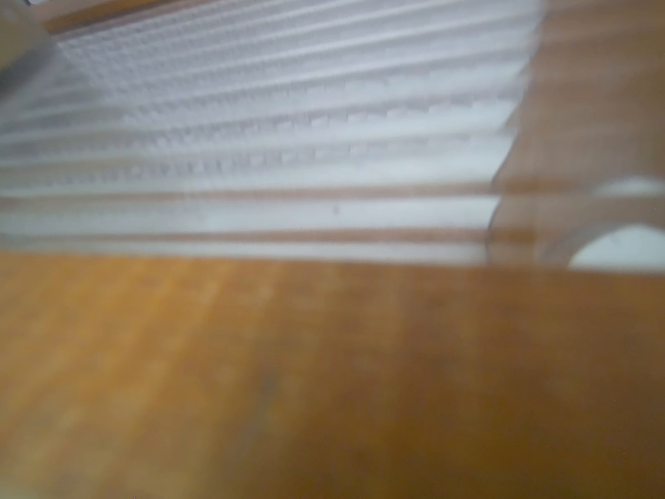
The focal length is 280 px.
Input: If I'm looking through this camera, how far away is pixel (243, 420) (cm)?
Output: 13.9 centimeters
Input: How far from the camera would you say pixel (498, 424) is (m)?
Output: 0.111 meters
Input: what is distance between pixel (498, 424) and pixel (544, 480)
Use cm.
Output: 2.0 centimeters
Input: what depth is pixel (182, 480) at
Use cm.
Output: 6.4 centimeters
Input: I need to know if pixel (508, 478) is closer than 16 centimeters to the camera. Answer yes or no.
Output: Yes
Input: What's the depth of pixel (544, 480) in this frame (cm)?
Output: 9.7 centimeters
